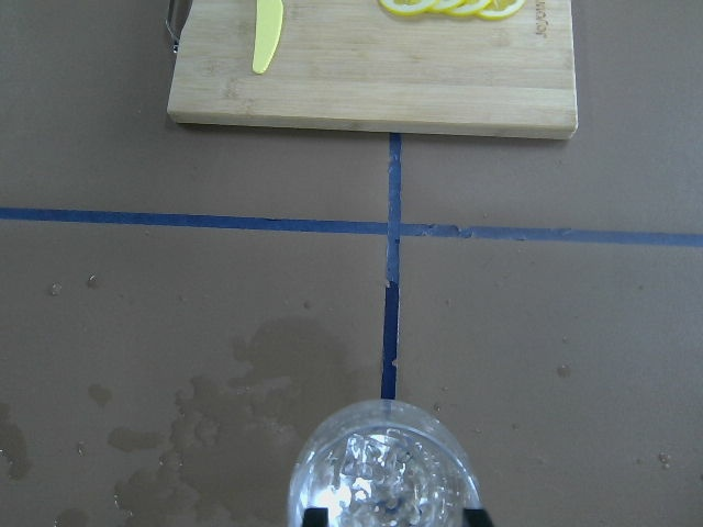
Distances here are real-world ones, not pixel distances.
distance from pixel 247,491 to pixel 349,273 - 16.9 centimeters.
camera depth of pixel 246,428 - 36.1 centimeters.
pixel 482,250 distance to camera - 39.0 centimeters.
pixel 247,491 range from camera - 35.0 centimeters.
